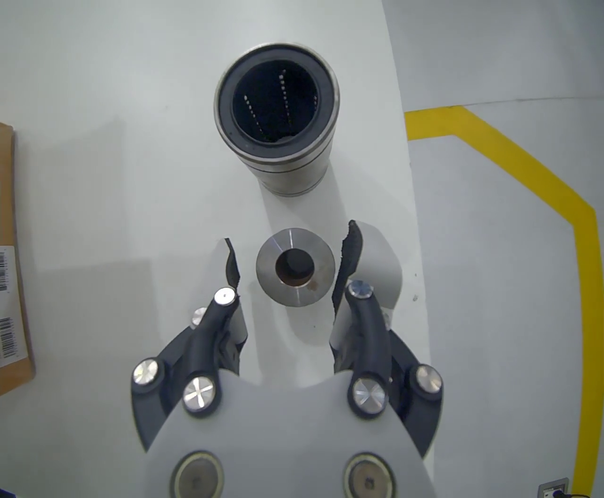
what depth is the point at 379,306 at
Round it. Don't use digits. three inches
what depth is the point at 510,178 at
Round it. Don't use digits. twenty-six inches
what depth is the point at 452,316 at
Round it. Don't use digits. twenty-seven inches
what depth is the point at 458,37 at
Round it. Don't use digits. twenty-eight inches
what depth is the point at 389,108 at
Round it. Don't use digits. six inches
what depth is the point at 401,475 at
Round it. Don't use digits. two inches
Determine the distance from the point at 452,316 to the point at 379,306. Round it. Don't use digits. thirty-two inches
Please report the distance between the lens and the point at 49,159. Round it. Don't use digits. seven inches
